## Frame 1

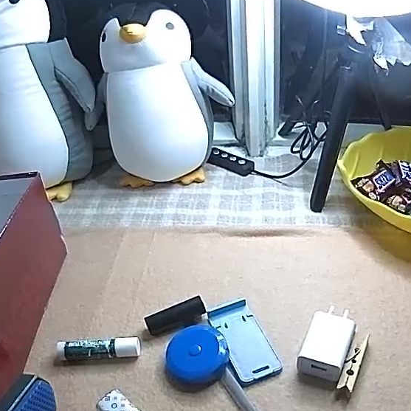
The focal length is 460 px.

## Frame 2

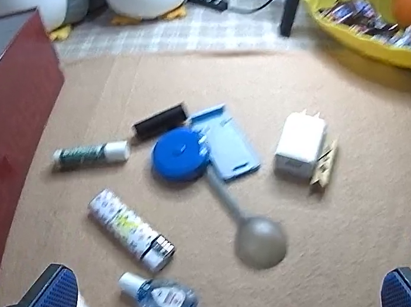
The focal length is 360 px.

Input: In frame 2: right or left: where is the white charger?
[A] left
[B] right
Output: B
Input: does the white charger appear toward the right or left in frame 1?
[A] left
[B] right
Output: B
